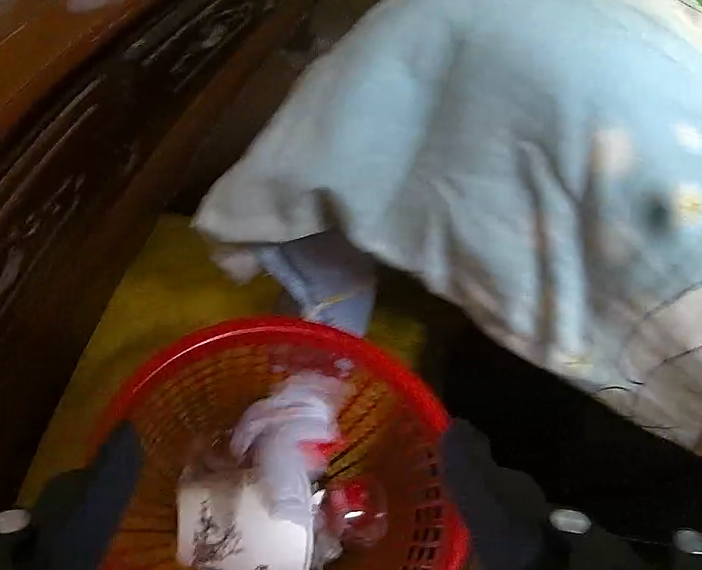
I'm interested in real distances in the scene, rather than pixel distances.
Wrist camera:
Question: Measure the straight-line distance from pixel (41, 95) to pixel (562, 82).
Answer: Approximately 29.0 cm.

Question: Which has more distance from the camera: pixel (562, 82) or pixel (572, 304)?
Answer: I think pixel (572, 304).

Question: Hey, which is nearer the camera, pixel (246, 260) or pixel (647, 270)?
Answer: Pixel (647, 270), I think.

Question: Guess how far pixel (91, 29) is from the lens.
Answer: About 25.5 cm from the camera.

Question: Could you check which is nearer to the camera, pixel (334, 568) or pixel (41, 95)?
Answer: Going with pixel (41, 95).

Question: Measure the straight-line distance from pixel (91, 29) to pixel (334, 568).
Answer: I'd say 44.0 cm.

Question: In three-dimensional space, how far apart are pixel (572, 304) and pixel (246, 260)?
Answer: It comes to 18.8 cm.

